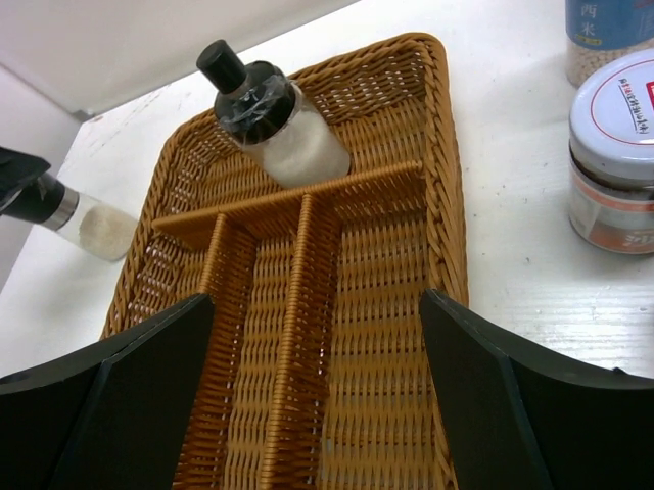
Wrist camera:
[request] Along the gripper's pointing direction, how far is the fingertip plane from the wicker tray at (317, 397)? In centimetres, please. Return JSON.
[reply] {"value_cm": 1.3}
